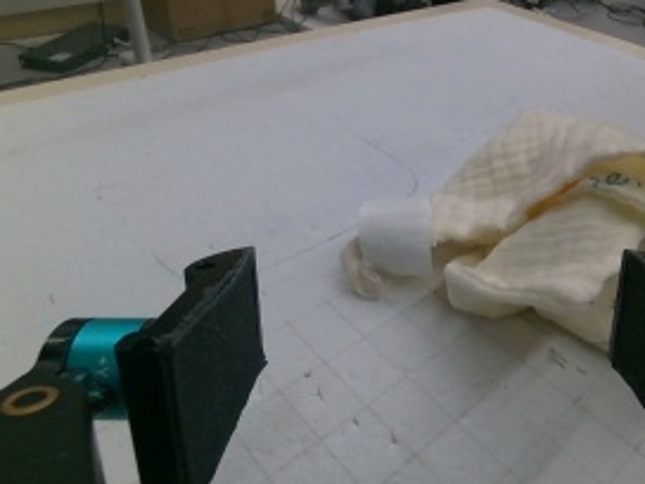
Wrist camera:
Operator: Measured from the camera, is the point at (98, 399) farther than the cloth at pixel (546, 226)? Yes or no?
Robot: no
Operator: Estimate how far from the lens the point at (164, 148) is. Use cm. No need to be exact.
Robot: roughly 31cm
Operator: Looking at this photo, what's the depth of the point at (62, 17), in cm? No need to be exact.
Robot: roughly 220cm
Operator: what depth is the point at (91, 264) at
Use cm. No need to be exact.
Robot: roughly 23cm
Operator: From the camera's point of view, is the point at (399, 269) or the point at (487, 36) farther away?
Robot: the point at (487, 36)
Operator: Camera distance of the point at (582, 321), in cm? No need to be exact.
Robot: roughly 18cm
